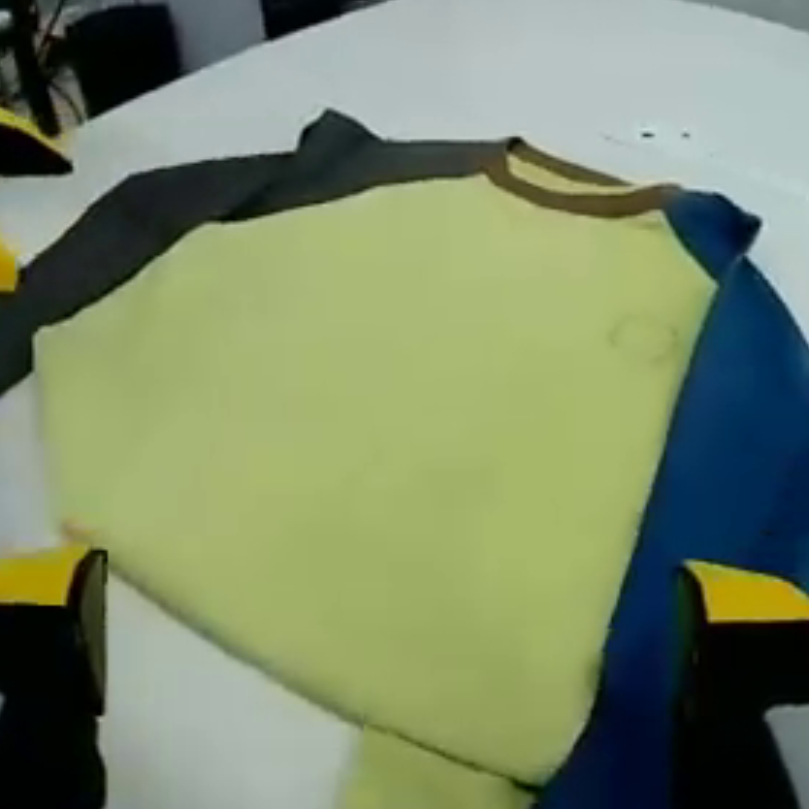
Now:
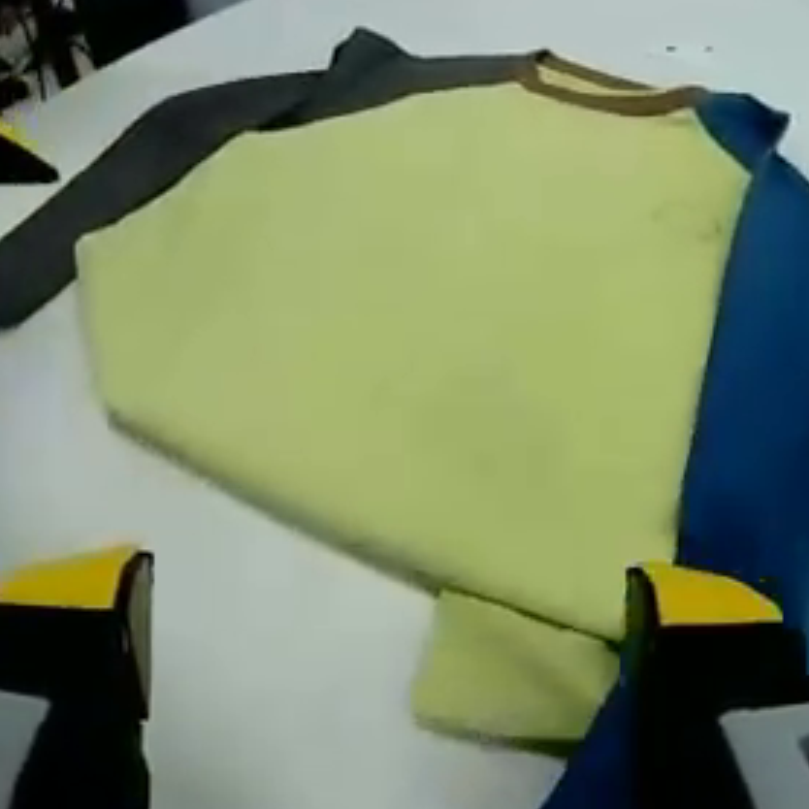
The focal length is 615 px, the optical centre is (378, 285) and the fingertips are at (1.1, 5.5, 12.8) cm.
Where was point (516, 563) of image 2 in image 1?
[436, 700]
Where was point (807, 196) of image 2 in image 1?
[773, 310]
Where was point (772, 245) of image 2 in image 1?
[731, 368]
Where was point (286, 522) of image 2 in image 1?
[221, 642]
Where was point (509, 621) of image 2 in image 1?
[423, 758]
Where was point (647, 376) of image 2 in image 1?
[586, 515]
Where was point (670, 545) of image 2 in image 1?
[591, 697]
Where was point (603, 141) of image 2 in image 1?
[570, 243]
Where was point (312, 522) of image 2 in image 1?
[245, 646]
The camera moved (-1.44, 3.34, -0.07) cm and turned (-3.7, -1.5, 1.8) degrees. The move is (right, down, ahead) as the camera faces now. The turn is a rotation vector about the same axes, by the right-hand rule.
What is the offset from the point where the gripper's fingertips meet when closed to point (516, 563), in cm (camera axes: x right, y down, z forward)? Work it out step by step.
Same point in image 1: (436, 700)
Lens distortion: too large to triangulate
Estimated depth ≈ 15.7 cm
Right of the camera ≈ 3.9 cm
Down from the camera ≈ 7.8 cm
From the fingertips = (right, down, depth) - fingertips = (3.9, 7.8, 15.7) - (1.1, 5.5, 12.8) = (2.8, 2.3, 2.9) cm
Would the fingertips close on that exact spot? no
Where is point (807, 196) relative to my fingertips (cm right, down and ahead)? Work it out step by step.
Same point in image 1: (773, 310)
Lens distortion: too large to triangulate
Estimated depth ≈ 25.1 cm
Right of the camera ≈ 21.5 cm
Down from the camera ≈ -4.4 cm
From the fingertips = (right, down, depth) - fingertips = (21.5, -4.4, 25.1) - (1.1, 5.5, 12.8) = (20.4, -9.9, 12.3) cm
Would the fingertips close on that exact spot? no
